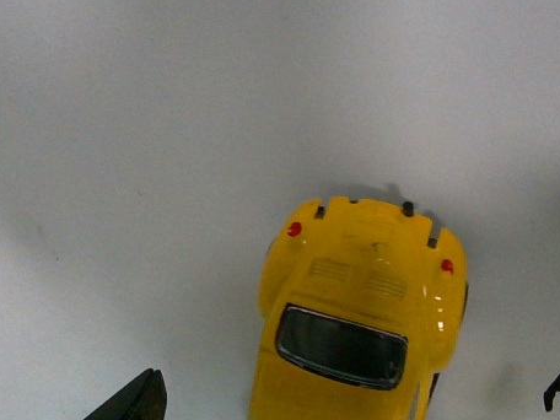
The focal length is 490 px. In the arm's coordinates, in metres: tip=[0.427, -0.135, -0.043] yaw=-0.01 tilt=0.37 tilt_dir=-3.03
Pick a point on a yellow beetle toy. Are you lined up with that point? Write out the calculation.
Yellow beetle toy: at (350, 387)
Where the gripper would land: (353, 372)
Gap right in the picture ≈ 0.001 m
Gap up in the picture ≈ 0.002 m
Picture right, in the arm's axes = (cos(yaw), sin(yaw)) = (cos(-0.01), sin(-0.01)) = (1.000, -0.010)
Picture up, in the arm's axes = (-sin(yaw), cos(yaw)) = (0.010, 1.000)
Move = gap right × picture right + gap up × picture up = 0.001 × (1.000, -0.010) + 0.002 × (0.010, 1.000) = (0.001, 0.002) m
Target = tip + move = (0.427, -0.135) + (0.001, 0.002) = (0.428, -0.133) m
Distance to move = √(0.001² + 0.002²) = 0.002 m
Lined up (within 0.02 m)? 0.002 < 0.02, so yes
